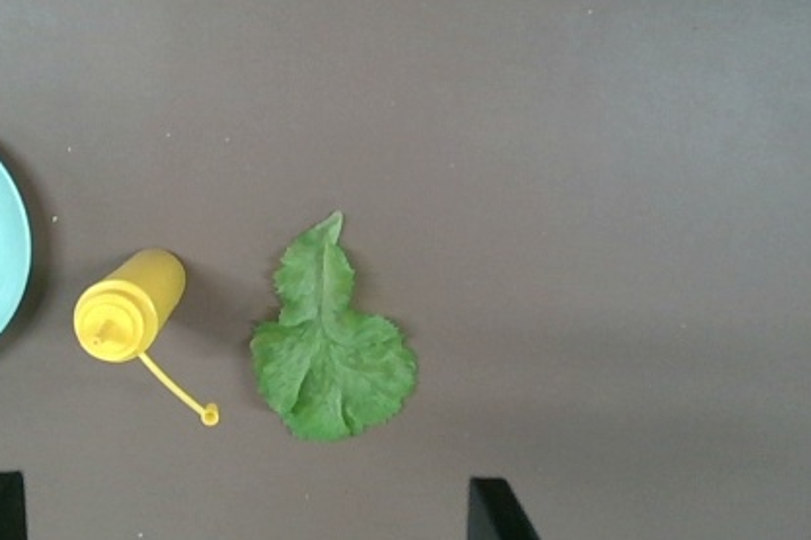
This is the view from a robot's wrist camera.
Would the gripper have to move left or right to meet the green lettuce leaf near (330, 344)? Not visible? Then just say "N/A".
Right
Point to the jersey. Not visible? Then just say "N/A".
N/A
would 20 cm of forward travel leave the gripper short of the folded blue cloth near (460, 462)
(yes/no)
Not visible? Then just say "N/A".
N/A
